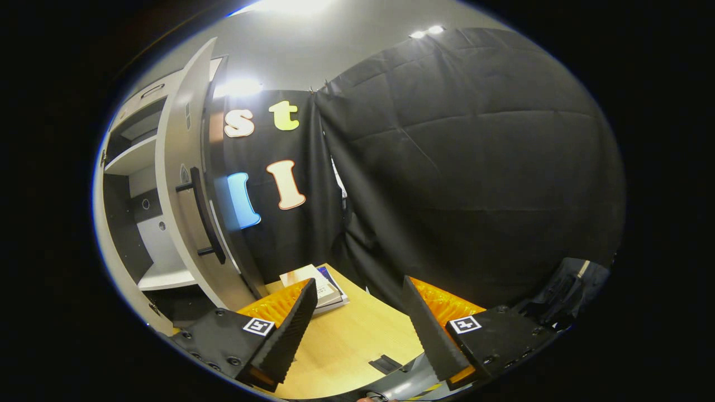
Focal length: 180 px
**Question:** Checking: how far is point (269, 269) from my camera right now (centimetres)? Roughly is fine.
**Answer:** around 82 cm

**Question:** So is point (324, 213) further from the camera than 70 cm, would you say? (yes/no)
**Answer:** yes

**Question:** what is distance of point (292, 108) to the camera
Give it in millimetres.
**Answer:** around 994 mm

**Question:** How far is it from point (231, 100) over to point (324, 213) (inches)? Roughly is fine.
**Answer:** around 41 in

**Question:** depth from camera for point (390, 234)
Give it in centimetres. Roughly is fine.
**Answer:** around 83 cm

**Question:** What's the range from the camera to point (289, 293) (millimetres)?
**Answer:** around 109 mm

